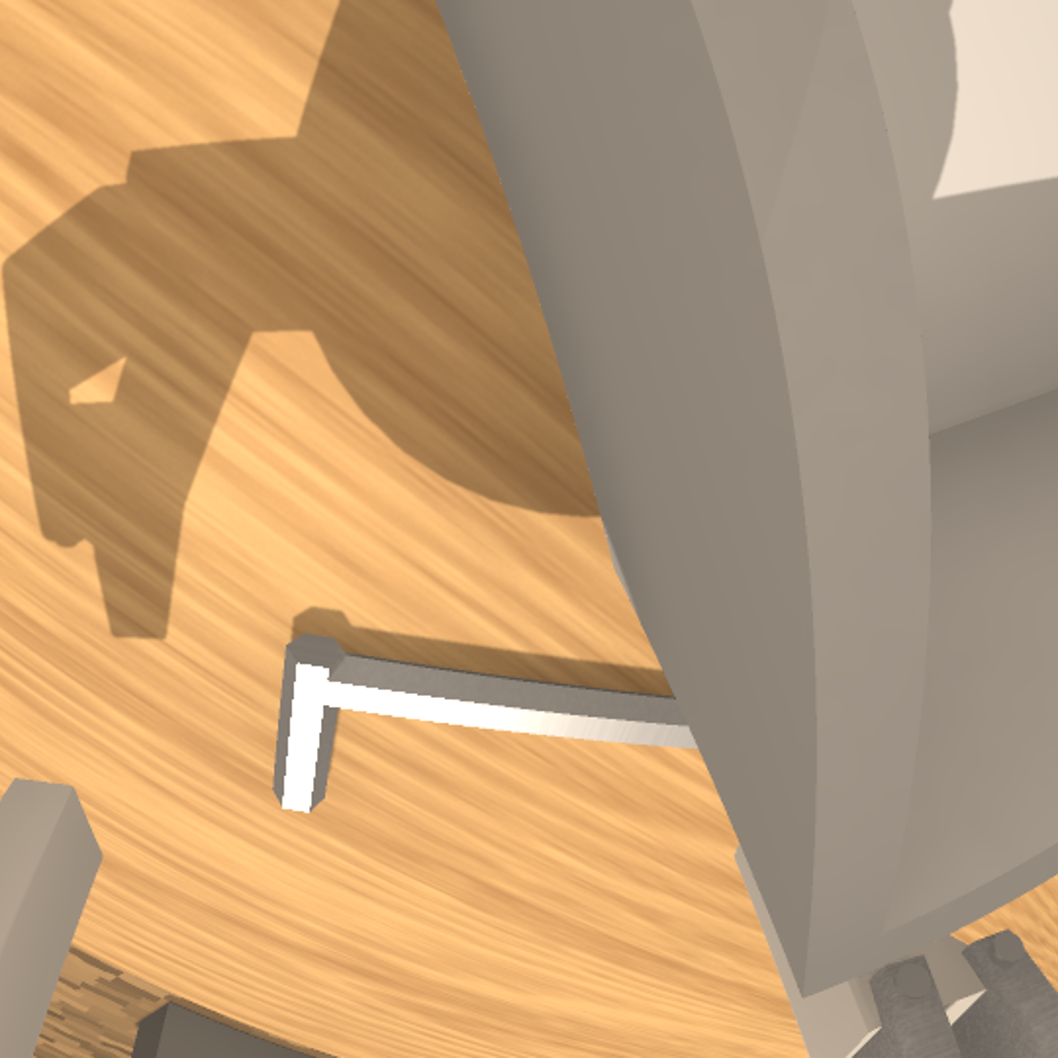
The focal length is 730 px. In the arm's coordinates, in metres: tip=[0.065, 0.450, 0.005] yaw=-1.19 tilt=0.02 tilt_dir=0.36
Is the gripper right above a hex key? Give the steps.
Hex key: at (441, 698)
Spot straight below the gripper: (418, 699)
Gap right in the image ≈ 0.004 m
Gap up in the image ≈ 0.007 m
Image right, in the arm's axes = (cos(yaw), sin(yaw)) = (cos(-1.19), sin(-1.19)) = (0.372, -0.928)
Image up, in the arm's axes = (-sin(yaw), cos(yaw)) = (0.928, 0.372)
Move = gap right × image right + gap up × image up = 0.004 × (0.372, -0.928) + 0.007 × (0.928, 0.372) = (0.008, -0.001) m
Goal = tip + move = (0.065, 0.450) + (0.008, -0.001) = (0.073, 0.449) m
Length of the move = √(0.008² + (-0.001)²) = 0.008 m
Lined up (within 0.02 m)? 0.008 < 0.02, so yes
